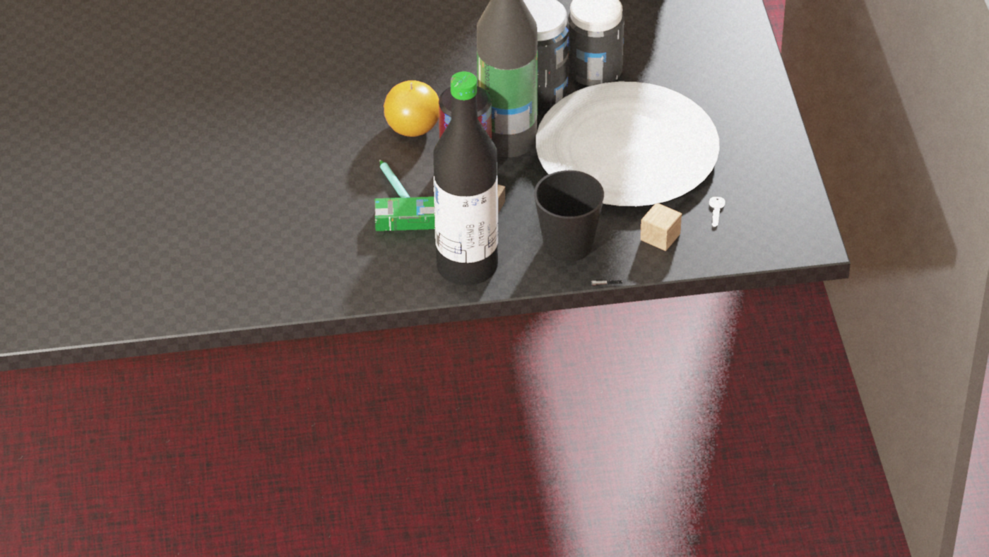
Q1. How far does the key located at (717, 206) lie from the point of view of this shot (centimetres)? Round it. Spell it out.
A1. Three hundred fifty centimetres

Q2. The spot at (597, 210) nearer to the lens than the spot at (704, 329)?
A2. Yes

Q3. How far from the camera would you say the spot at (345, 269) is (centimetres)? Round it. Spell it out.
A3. Three hundred forty-three centimetres

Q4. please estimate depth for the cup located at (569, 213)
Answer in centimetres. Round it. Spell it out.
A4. Three hundred forty-six centimetres

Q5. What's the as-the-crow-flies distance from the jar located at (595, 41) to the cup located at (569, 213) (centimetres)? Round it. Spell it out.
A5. Twenty-seven centimetres

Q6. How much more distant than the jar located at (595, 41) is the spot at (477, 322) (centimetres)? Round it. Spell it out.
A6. Seventy-six centimetres

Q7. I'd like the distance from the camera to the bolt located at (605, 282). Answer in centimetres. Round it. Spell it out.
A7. Three hundred forty-one centimetres

